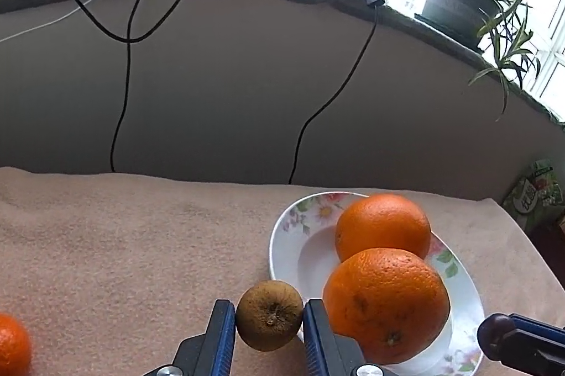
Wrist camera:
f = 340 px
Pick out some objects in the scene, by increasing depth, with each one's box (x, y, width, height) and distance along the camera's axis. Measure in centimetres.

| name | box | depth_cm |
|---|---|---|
| orange fruit | [322, 248, 128, 116] | 15.6 |
| orange fruit | [335, 193, 96, 69] | 21.5 |

